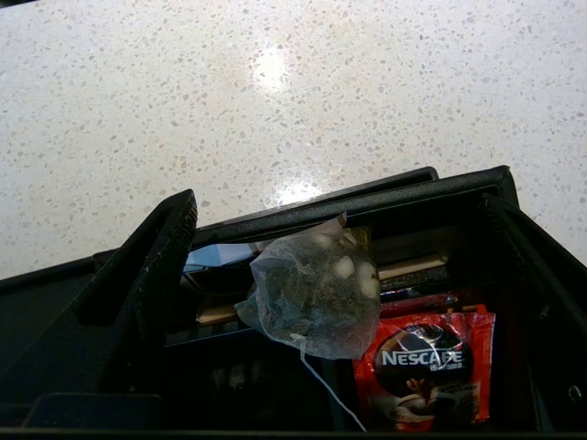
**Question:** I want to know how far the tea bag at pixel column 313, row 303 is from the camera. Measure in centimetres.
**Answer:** 13.2

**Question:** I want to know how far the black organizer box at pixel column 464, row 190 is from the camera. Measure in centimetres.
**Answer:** 14.6

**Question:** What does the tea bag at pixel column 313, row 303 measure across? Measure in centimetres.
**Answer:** 4.7

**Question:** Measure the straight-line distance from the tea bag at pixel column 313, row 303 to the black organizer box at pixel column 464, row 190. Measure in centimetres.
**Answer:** 7.0

